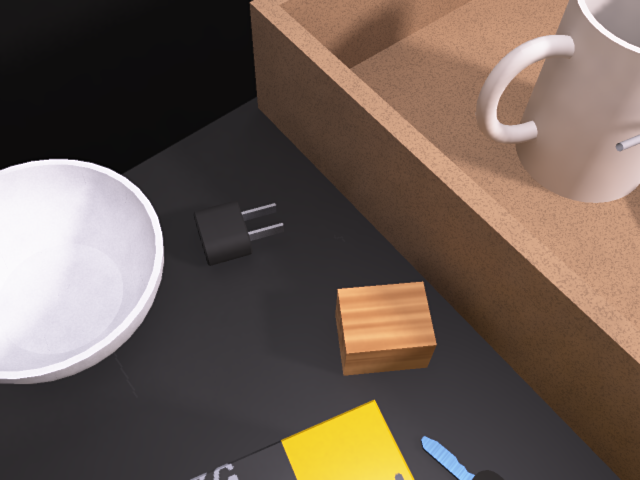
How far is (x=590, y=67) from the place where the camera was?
0.301 m

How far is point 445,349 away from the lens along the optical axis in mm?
322

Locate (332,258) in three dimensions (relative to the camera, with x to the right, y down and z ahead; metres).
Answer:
(0.006, 0.009, 0.347)

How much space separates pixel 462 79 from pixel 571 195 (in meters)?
0.100

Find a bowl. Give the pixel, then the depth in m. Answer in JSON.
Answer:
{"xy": [72, 267], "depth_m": 0.337}

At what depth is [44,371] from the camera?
27.0cm

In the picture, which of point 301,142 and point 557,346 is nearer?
point 557,346

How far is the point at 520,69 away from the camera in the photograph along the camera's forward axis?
308 millimetres

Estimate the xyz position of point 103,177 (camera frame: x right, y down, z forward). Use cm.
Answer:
(-10.3, -3.0, 32.5)

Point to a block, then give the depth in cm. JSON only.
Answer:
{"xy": [384, 328], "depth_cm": 29.8}

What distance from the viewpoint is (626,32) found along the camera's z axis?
35.3cm

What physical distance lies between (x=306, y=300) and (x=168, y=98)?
1.436ft

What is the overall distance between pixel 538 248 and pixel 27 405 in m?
0.229

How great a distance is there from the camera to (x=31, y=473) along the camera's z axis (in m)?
0.289

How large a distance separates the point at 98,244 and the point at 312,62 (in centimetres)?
13.9

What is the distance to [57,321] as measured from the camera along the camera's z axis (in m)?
0.321

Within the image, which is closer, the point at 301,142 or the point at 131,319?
the point at 131,319

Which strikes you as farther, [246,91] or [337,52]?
[246,91]

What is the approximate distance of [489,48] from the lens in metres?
0.426
